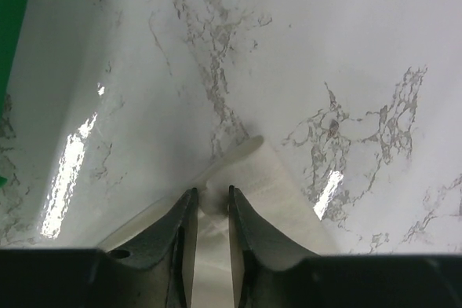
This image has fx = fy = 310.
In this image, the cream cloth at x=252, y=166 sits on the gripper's right.
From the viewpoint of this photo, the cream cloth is 0.16m away.
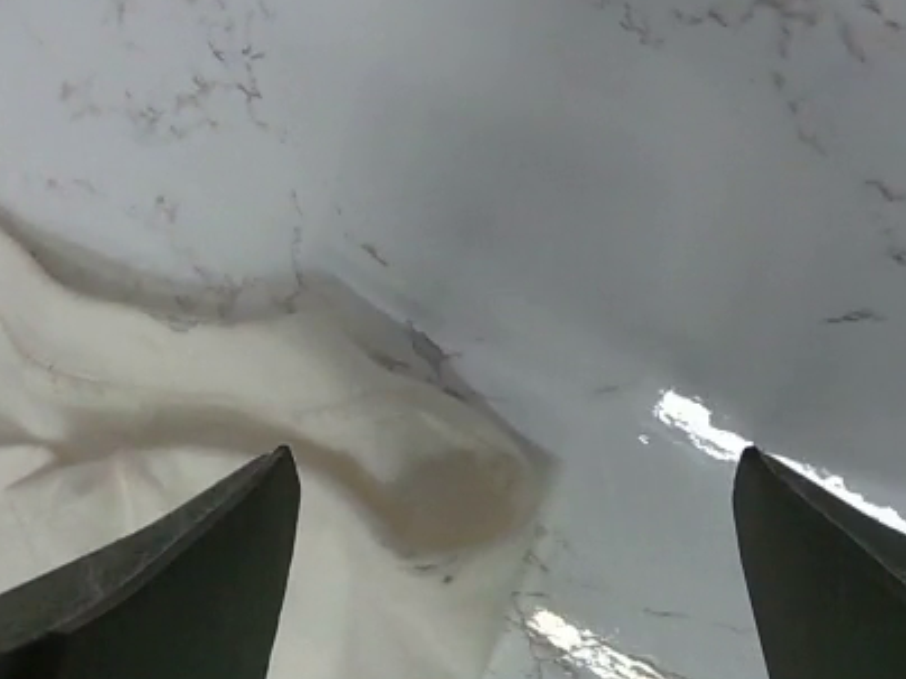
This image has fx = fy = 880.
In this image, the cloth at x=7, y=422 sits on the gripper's left.
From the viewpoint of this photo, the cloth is 0.24m away.
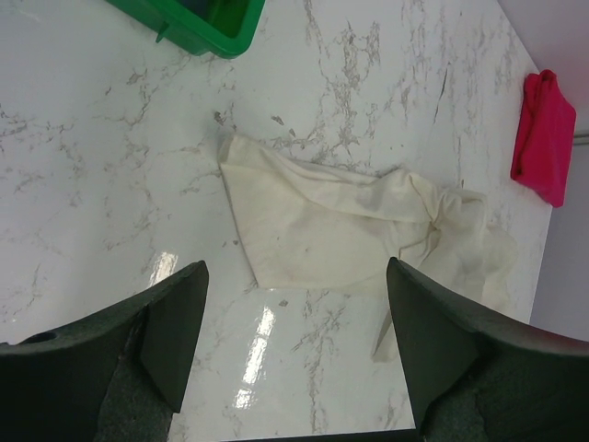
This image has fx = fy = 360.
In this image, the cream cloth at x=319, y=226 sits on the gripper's right.
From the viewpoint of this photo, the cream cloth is 0.39m away.
